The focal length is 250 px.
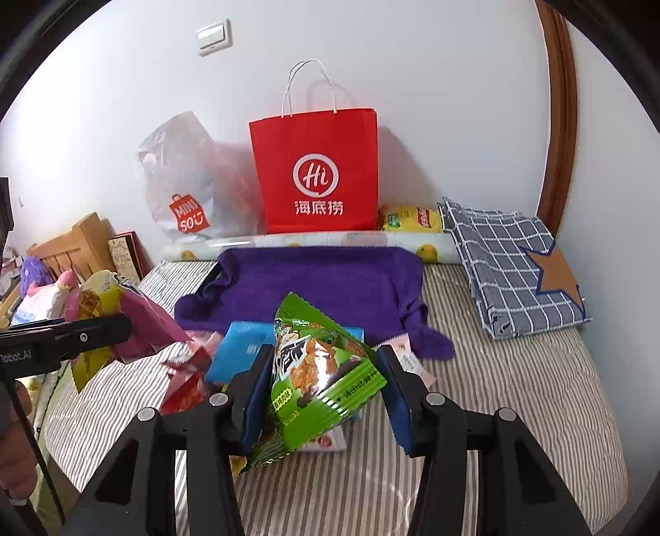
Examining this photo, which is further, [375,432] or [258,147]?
[258,147]

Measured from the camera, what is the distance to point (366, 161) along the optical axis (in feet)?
1.300

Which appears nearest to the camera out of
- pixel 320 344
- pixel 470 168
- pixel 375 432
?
pixel 320 344

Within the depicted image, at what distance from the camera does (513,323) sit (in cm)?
28.4

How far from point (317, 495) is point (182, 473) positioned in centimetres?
14.6

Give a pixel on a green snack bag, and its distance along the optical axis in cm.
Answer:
(322,371), 8.6 cm

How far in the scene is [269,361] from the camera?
9.8 centimetres

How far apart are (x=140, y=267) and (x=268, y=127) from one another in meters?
0.730

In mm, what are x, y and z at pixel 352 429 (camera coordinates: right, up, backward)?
(28, -146, -230)

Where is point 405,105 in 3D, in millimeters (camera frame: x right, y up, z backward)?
(164, 376, -409)

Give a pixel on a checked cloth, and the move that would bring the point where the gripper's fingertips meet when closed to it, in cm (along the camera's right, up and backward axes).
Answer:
(512, 264), offset (33.6, 7.7, -23.9)

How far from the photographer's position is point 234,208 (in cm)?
48.9

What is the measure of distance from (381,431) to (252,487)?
5.63 inches

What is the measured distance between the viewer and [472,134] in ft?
1.364

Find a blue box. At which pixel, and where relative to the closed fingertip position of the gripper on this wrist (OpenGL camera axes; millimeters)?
[243,351], offset (-86, -30, -117)

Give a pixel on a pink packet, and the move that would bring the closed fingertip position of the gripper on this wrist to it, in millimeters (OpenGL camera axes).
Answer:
[408, 359], offset (92, -45, -136)

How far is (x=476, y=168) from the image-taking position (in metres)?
0.463

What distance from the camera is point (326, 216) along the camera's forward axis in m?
0.483

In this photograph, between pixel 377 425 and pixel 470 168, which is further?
pixel 470 168

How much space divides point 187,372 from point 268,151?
0.387 m

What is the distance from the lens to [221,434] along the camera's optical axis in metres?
0.061
